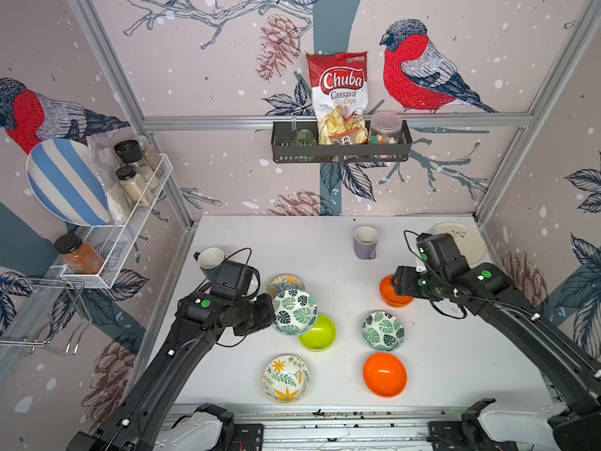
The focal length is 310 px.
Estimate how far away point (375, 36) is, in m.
0.808
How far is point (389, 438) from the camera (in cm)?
76.0
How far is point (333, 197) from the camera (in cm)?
122.8
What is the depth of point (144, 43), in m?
0.794
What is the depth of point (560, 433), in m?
0.440
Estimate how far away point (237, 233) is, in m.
1.196
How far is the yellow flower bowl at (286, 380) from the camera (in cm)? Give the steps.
Actual size ≈ 12.1 cm
Edge pixels: (265, 369), (306, 390)
Size in the image = sqrt((306 - 265)^2 + (390 - 369)^2) = 46 px
Distance from the camera = focal length * actual size / size in the image = 310 * 12.1 / 46 = 81.5 cm
